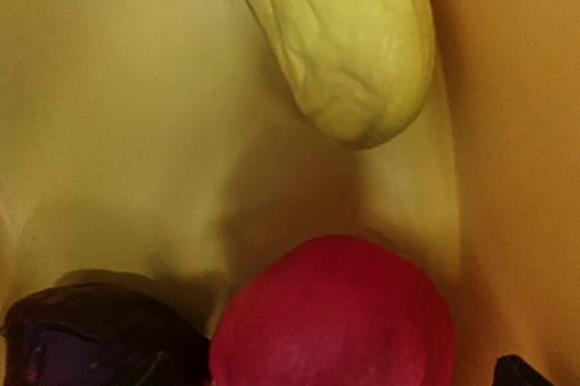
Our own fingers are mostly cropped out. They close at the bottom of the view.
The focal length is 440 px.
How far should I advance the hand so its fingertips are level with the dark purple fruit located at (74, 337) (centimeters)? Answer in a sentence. The gripper's remaining advance to be level with the dark purple fruit located at (74, 337) is 1.9 centimeters.
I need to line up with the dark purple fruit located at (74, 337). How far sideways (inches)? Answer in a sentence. Relative to the jaws, the side-to-side position of the dark purple fruit located at (74, 337) is 3.3 inches left.
